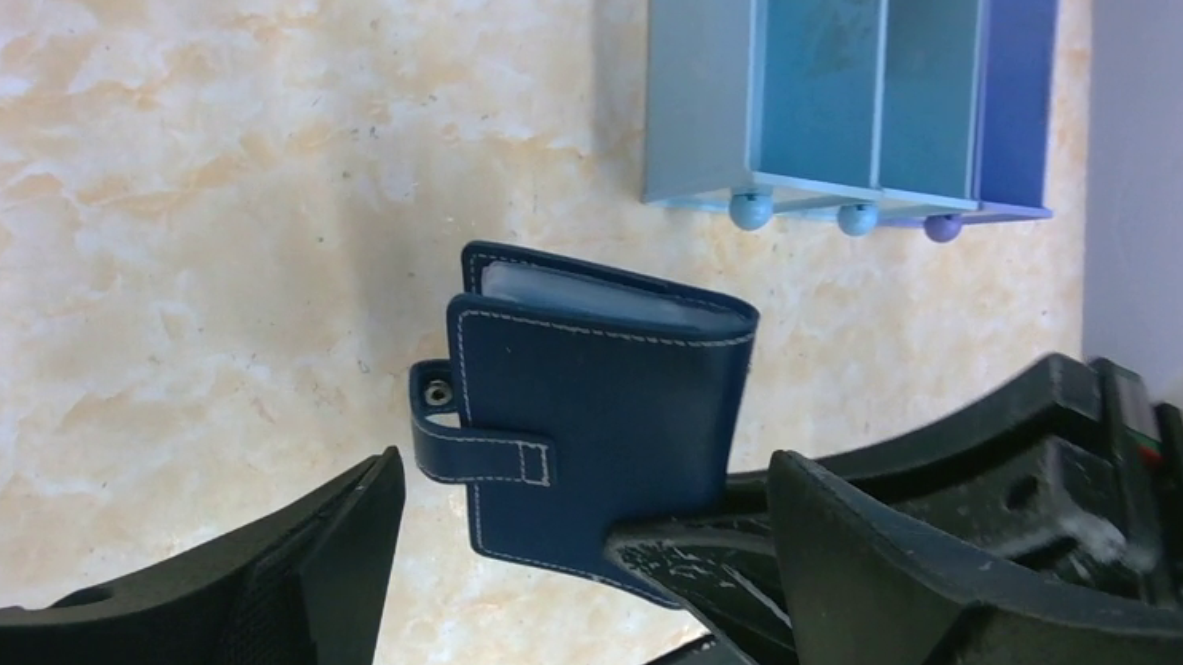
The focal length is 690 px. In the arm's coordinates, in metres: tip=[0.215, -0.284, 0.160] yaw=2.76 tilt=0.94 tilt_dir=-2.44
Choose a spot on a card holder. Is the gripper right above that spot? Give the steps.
Card holder: at (593, 396)
Going straight down, the gripper lands at: (502, 443)
Offset right in the image ≈ 0.014 m
Offset up in the image ≈ 0.014 m
Image right, in the arm's axes = (cos(yaw), sin(yaw)) = (cos(2.76), sin(2.76)) = (-0.928, 0.372)
Image up, in the arm's axes = (-sin(yaw), cos(yaw)) = (-0.372, -0.928)
Move = offset right × image right + offset up × image up = 0.014 × (-0.928, 0.372) + 0.014 × (-0.372, -0.928) = (-0.018, -0.008) m
Goal = tip + move = (0.215, -0.284) + (-0.018, -0.008) = (0.197, -0.292) m
Length of the move = √((-0.018)² + (-0.008)²) = 0.01970 m
Lined up (within 0.02 m)? 0.01970 < 0.02, so yes
